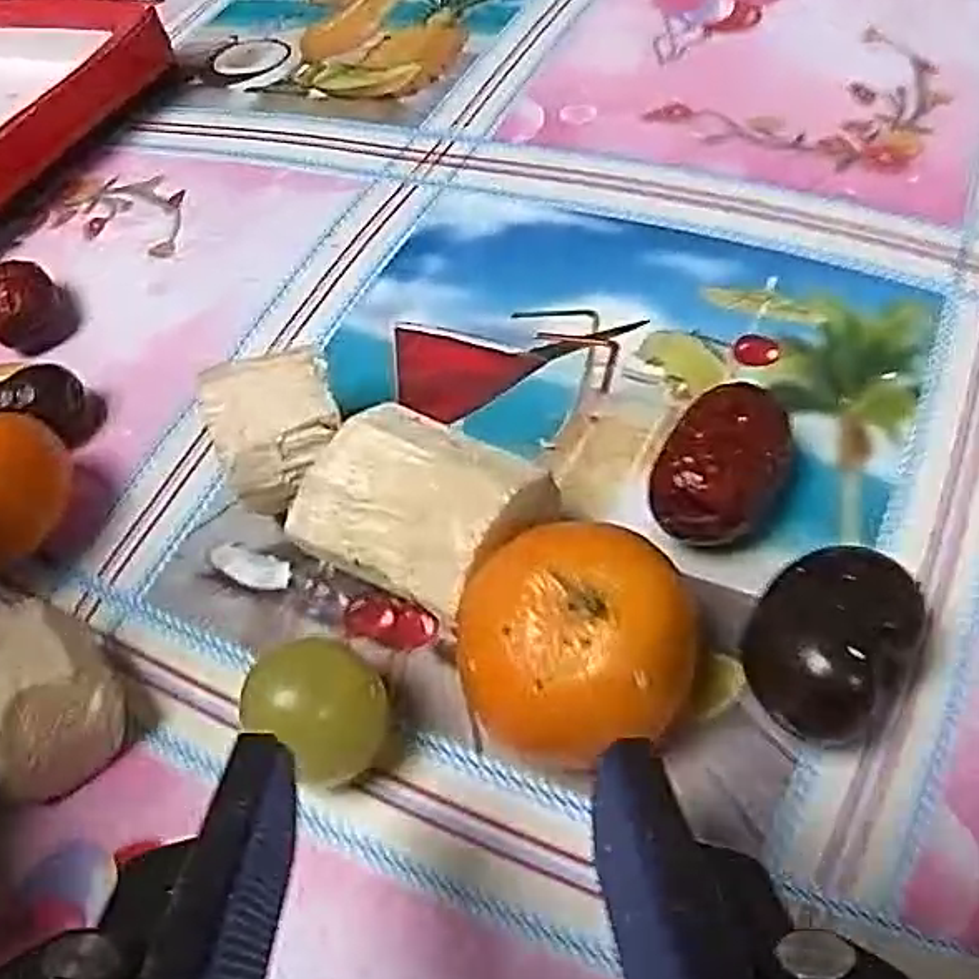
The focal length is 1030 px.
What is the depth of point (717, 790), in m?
0.149
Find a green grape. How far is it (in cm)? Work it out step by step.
Position in the image: (313, 690)
Edges: (260, 656), (375, 759)
Size in pixels = √((375 - 260)² + (759 - 656)²) = 154 px
Real size ≈ 2.4 cm
Depth = focal length × real size / size in pixels = 1030 × 2.4 / 154 = 16.1 cm
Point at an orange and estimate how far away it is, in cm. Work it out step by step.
Position in the image: (572, 622)
Edges: (577, 522), (577, 767)
Size in pixels = 767 - 522 = 245 px
Real size ≈ 3.5 cm
Depth = focal length × real size / size in pixels = 1030 × 3.5 / 245 = 14.7 cm
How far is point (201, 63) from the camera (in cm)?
32.4
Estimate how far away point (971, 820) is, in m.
0.136
